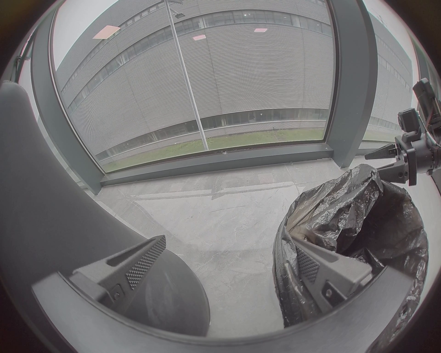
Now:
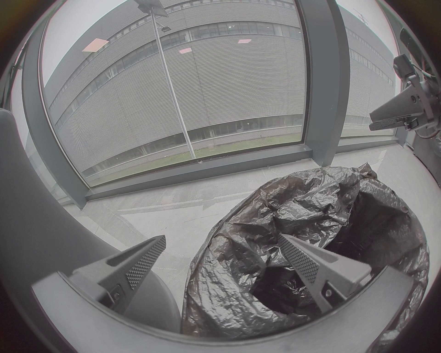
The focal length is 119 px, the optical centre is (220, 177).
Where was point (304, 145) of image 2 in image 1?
[326, 144]
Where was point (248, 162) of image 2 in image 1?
[272, 156]
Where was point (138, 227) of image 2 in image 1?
[161, 215]
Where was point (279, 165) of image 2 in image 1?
[301, 162]
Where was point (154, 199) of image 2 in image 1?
[176, 187]
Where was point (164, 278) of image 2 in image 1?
[191, 267]
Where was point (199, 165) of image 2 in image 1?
[223, 156]
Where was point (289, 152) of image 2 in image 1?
[312, 149]
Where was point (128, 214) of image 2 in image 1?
[148, 201]
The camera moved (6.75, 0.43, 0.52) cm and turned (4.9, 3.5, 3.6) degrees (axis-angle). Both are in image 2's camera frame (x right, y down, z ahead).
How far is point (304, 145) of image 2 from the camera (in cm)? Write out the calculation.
Same point in image 1: (326, 144)
Lens distortion: too large to triangulate
Depth ≈ 48.6 cm
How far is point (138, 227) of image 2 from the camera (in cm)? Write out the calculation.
Same point in image 1: (161, 215)
Lens distortion: too large to triangulate
Depth ≈ 35.7 cm
